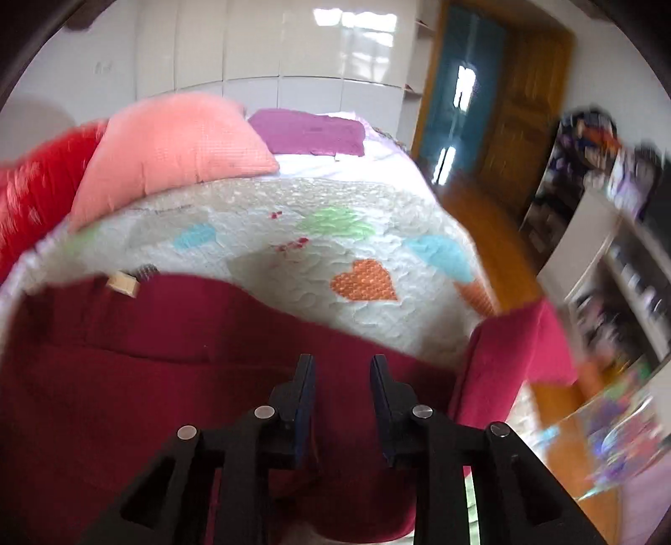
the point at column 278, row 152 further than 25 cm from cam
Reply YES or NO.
YES
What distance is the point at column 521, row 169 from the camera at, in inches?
approx. 66.1 in
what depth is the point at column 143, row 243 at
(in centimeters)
approx. 26.8 cm
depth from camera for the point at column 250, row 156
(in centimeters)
approx. 37.6 cm
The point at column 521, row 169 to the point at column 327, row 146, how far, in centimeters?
approx. 220.4 cm
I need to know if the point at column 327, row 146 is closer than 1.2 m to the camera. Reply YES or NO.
YES
